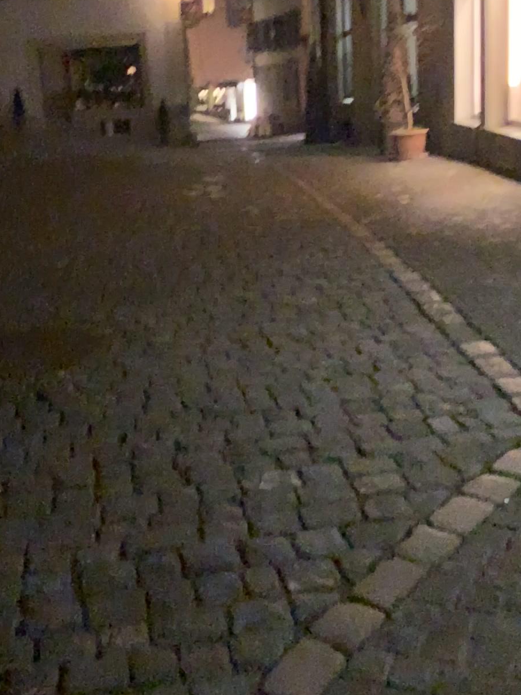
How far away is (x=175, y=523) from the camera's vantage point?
2865 millimetres

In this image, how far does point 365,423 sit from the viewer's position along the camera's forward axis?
3.49 meters

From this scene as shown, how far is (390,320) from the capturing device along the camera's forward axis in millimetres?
4660

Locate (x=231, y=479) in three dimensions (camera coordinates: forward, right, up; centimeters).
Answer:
(312, -10, -44)

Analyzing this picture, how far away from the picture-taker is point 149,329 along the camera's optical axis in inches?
186

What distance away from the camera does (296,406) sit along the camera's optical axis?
3684 millimetres

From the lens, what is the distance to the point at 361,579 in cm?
252

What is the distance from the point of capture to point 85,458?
3.33 metres

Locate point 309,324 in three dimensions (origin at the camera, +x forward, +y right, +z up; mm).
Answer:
(4686, 247, 117)

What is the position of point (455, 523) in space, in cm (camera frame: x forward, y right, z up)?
(277, 57, -51)

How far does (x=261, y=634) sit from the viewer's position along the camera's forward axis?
7.64 feet

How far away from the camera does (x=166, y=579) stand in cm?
258
